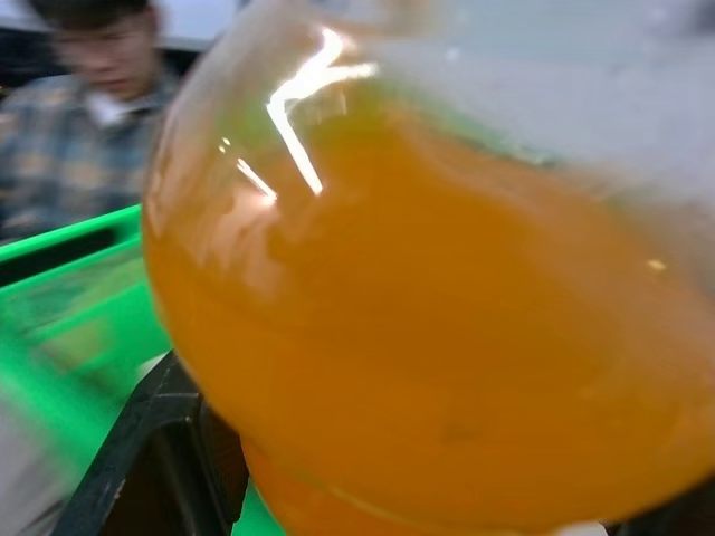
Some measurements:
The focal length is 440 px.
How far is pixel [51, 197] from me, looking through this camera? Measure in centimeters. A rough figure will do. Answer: About 84 cm
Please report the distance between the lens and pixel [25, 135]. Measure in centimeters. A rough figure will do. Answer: About 87 cm
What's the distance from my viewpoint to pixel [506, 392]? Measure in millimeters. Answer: About 80 mm
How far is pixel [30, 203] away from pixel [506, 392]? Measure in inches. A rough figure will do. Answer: About 41 in
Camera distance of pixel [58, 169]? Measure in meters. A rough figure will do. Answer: About 0.84 m
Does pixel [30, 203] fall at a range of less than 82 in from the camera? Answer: Yes
